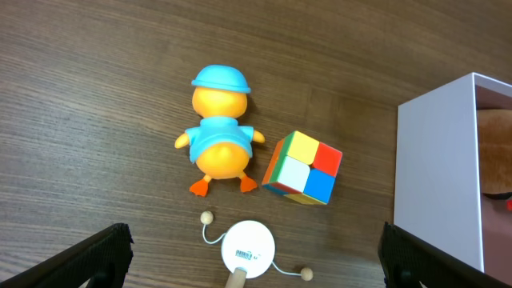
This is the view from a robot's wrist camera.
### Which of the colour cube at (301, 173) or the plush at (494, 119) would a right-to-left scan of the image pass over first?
the plush

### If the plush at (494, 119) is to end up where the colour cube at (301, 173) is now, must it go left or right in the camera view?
left

